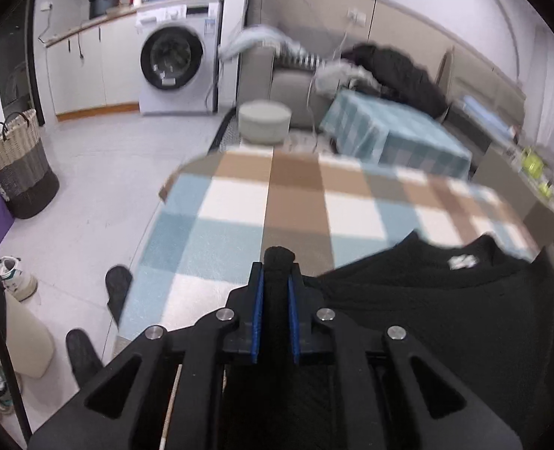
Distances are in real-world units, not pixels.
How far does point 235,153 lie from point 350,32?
2271 mm

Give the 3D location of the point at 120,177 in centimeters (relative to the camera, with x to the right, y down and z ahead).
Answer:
(-86.1, -24.9, 105.1)

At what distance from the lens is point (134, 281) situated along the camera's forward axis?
17.8 cm

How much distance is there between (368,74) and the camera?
1190 mm

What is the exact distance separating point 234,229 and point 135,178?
3.656 ft

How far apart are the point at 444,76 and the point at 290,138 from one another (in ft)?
7.374

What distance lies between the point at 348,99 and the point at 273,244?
1.206 metres

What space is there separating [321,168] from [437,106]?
1.648 meters

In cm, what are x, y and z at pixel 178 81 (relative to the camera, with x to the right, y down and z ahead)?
(-69.3, -100.0, 129.2)

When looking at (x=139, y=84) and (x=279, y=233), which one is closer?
(x=279, y=233)

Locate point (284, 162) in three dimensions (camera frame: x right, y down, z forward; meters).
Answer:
(0.011, -0.093, 0.337)

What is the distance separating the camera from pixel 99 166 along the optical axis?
109.5 cm

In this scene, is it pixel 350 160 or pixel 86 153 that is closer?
pixel 350 160

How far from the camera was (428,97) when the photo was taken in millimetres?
1234

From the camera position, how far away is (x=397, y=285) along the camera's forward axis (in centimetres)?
19.7

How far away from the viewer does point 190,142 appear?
4.436 ft

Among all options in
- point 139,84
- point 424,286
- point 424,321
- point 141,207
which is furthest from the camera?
point 139,84

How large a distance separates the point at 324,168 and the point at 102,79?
203.2cm

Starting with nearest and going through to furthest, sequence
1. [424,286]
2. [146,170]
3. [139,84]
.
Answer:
[424,286]
[146,170]
[139,84]

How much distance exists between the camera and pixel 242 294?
0.308 feet

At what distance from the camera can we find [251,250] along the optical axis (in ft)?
0.730

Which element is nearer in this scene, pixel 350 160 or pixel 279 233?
pixel 279 233

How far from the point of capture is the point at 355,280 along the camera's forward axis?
0.202m
